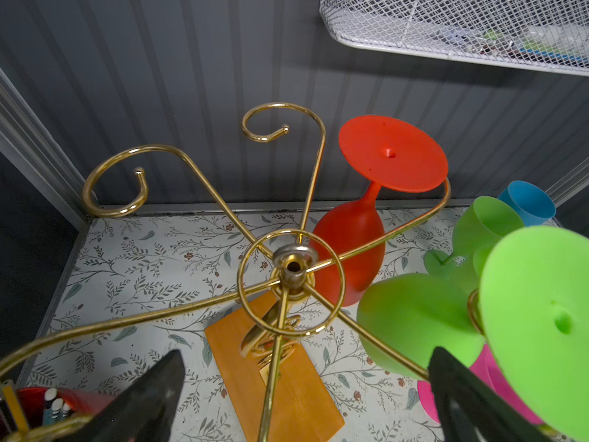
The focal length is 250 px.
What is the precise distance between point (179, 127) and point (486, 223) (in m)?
0.568

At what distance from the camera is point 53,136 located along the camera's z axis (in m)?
0.425

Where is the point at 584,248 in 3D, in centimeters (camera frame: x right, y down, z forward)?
(13.5, 1.2, 10.8)

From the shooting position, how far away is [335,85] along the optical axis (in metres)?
0.403

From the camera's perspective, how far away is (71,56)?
34.3 cm

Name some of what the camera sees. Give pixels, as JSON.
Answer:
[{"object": "wine glass rack", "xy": [293, 268]}]

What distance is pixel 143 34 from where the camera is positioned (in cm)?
33.0

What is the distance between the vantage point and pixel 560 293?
106 mm

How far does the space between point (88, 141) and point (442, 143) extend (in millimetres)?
674

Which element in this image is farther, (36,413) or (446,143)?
(446,143)

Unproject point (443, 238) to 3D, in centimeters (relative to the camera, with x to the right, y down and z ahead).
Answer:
(34.9, 3.8, 56.5)

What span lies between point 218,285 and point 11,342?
29.3 centimetres

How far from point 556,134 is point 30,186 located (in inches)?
40.93

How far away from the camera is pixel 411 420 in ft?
1.200

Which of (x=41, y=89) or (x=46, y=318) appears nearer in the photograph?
(x=41, y=89)

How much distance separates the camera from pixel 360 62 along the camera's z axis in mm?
378

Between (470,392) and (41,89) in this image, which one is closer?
(470,392)

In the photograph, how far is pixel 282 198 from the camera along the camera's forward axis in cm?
60.3
